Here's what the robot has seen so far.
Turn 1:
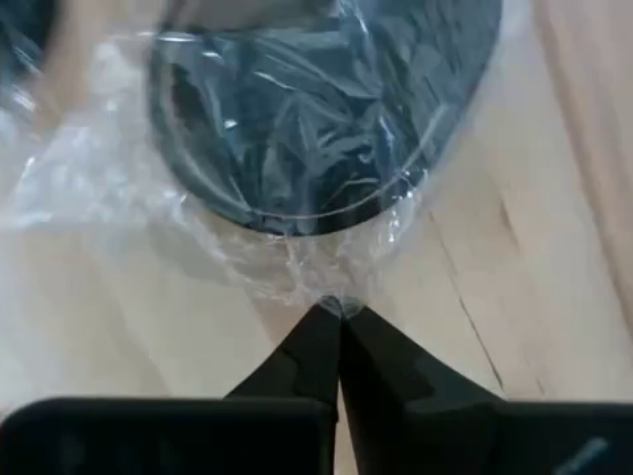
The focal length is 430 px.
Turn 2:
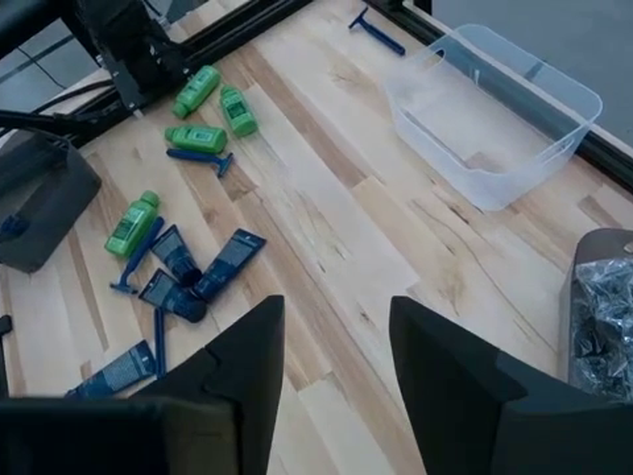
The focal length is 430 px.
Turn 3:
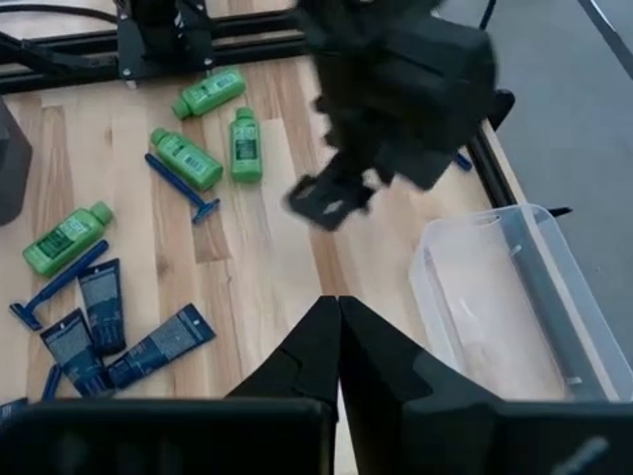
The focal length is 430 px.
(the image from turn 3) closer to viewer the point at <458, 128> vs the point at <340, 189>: point at <458, 128>
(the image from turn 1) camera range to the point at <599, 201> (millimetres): 141
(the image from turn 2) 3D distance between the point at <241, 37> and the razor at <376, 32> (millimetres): 234
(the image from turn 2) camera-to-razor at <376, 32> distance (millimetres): 667
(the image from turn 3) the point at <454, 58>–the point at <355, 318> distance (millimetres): 210
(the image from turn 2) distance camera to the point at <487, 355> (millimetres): 73
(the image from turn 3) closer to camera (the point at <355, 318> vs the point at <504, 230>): point at <355, 318>
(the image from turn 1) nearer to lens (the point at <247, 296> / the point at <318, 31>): point at <318, 31>
